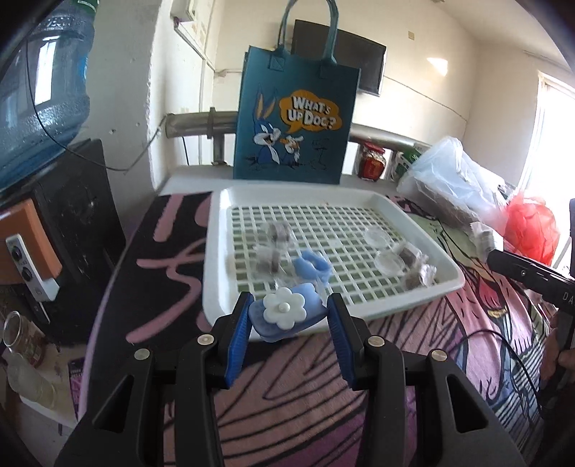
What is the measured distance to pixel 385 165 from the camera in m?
0.552

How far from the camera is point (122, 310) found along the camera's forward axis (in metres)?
0.162

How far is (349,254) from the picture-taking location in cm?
27.1

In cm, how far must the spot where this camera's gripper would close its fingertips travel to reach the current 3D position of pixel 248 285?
8.8

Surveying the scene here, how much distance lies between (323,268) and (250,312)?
0.127m

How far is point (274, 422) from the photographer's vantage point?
0.388ft

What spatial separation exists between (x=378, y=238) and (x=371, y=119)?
1.631 m

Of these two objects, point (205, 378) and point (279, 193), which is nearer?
point (205, 378)

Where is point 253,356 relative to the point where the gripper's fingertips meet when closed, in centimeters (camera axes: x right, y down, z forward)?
(-2.9, 6.0, 3.1)

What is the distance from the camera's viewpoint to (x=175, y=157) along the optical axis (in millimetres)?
522

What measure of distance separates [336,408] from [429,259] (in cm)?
24.8

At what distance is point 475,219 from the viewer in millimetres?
372

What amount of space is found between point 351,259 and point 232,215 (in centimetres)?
17.3

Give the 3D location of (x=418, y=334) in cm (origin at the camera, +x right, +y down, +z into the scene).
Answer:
(13.9, 10.0, 19.1)

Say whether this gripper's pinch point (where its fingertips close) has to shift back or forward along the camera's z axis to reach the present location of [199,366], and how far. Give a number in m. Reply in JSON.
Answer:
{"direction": "back", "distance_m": 0.068}

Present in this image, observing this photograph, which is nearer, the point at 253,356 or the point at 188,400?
the point at 188,400

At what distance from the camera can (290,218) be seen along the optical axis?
1.048 feet

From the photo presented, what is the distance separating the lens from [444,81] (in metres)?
1.322

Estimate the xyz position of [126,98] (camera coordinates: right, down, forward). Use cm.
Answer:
(-29.8, -26.2, 25.7)

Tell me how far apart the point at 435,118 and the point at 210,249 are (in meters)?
2.364

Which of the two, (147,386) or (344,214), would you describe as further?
(344,214)

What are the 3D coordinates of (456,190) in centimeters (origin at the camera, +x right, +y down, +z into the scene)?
(41.6, -12.4, 42.0)

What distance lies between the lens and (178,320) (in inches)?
6.81

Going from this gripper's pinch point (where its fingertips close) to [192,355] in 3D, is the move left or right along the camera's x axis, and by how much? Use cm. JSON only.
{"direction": "left", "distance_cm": 3.5}

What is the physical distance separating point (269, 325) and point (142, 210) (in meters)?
0.434

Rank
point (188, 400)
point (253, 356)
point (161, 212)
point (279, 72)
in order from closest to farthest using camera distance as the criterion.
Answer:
point (188, 400), point (253, 356), point (161, 212), point (279, 72)

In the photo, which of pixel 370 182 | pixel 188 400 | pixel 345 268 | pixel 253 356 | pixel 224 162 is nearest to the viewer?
pixel 188 400
